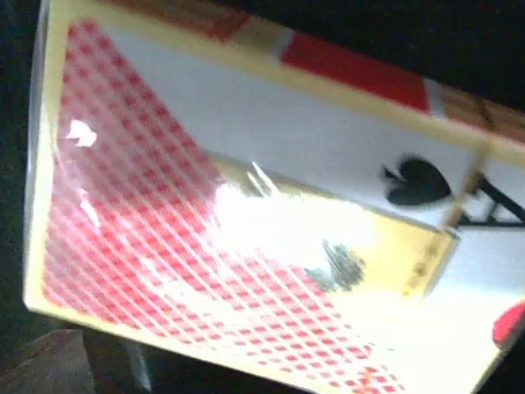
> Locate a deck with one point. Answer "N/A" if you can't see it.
column 290, row 240
